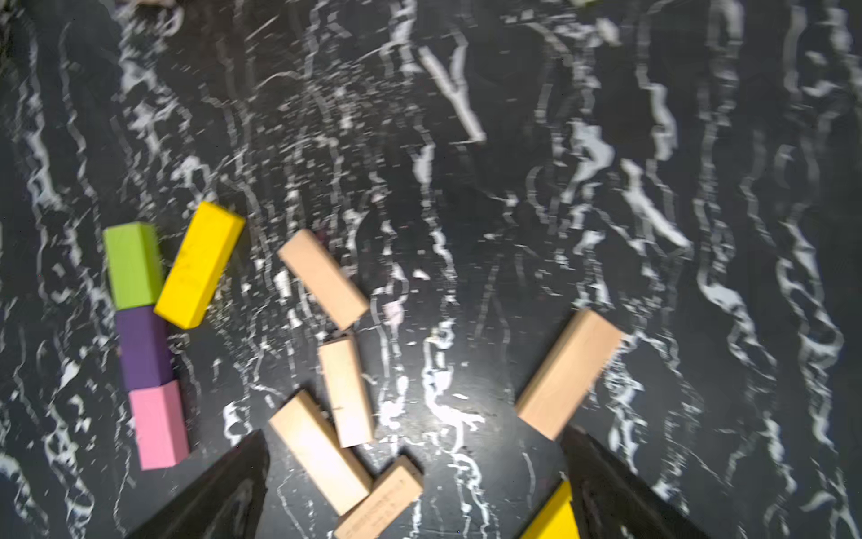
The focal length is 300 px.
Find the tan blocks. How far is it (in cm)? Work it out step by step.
Position in the image: (345, 392)
Endpoints: (334, 340), (360, 444)
Size in pixels = √((360 - 334)² + (444 - 340)²) = 107 px
Physical size ≈ 7.7 cm
Distance from the camera = focal length · physical size / size in pixels = 300 · 7.7 / 107 = 21.6 cm
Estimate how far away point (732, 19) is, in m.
0.219
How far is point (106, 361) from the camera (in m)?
0.259
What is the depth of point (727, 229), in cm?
22.4
